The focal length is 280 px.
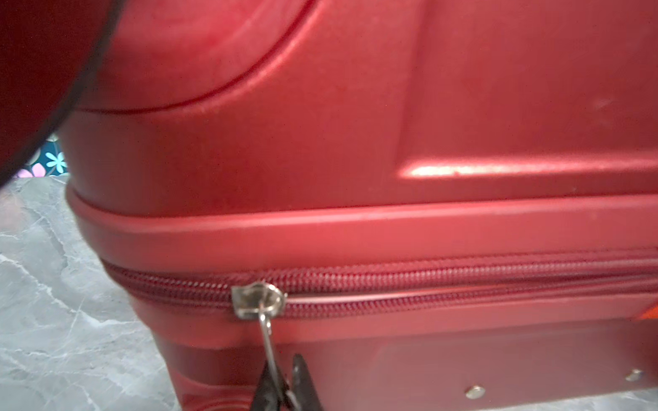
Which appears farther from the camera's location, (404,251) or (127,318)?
(127,318)

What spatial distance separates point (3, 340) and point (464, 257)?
11.41 inches

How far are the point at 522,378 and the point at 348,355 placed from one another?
0.114 metres

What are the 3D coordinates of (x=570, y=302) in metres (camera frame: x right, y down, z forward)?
(0.090, 0.034, 0.119)

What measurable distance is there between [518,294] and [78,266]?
322 millimetres

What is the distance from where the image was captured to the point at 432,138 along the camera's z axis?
0.078 meters

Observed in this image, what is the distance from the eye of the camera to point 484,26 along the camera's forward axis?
6.9cm

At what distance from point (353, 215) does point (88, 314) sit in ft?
0.769

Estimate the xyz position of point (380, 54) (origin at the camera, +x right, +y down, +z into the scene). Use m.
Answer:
(0.011, -0.032, 0.066)

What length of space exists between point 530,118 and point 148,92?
9.5 centimetres

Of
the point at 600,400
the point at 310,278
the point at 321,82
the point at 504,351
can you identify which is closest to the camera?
the point at 321,82

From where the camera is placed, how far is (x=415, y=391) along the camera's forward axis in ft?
0.499

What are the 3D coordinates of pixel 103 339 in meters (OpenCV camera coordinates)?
(-0.163, 0.090, 0.178)

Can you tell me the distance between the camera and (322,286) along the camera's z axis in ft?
0.295

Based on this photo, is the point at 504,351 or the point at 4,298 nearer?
the point at 504,351

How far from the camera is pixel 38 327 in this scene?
0.574 ft

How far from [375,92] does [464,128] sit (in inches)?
1.05

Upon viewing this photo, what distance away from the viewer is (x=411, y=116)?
0.074m

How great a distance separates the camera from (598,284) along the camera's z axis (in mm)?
117

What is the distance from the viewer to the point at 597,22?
7.4cm

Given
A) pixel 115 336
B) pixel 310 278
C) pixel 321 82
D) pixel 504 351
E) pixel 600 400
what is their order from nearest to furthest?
pixel 321 82
pixel 310 278
pixel 504 351
pixel 115 336
pixel 600 400

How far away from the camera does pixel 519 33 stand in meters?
0.071

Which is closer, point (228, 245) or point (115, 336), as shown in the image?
point (228, 245)
